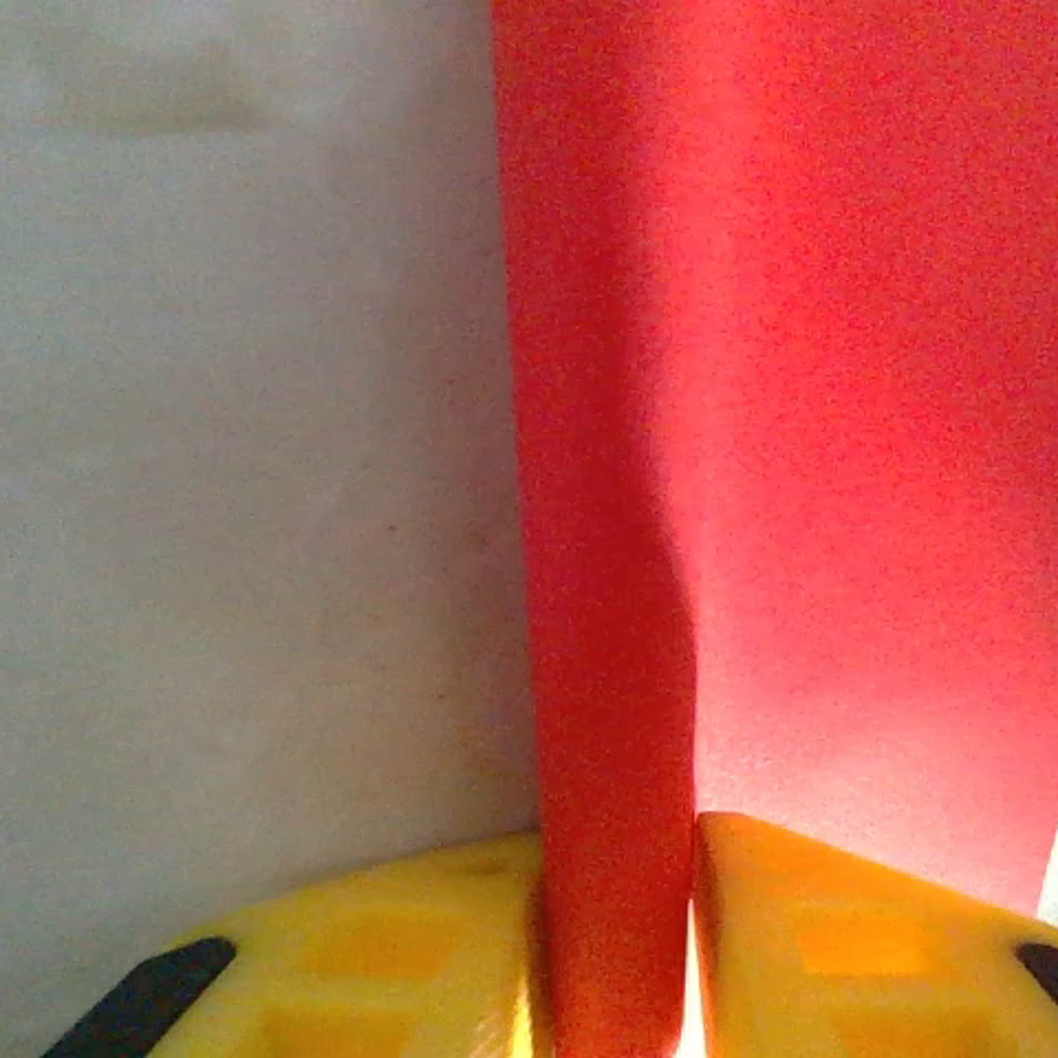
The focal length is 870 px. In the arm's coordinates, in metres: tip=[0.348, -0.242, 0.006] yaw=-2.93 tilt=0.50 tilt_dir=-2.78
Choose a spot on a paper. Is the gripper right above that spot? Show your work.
Paper: at (893, 441)
Where the gripper would land: (621, 853)
Error right in the image ≈ 0.030 m
Error up in the image ≈ 0.043 m
Image right, in the arm's axes = (cos(yaw), sin(yaw)) = (cos(-2.93), sin(-2.93)) = (-0.978, -0.210)
Image up, in the arm's axes = (-sin(yaw), cos(yaw)) = (0.210, -0.978)
Move = error right · image right + error up · image up = 0.030 · (-0.978, -0.210) + 0.043 · (0.210, -0.978) = (-0.020, -0.048) m
Target = tip + move = (0.348, -0.242) + (-0.020, -0.048) = (0.328, -0.290) m
Distance to move = √((-0.020)² + (-0.048)²) = 0.052 m
Lined up (within 0.02 m)? 0.052 ≥ 0.02, so no
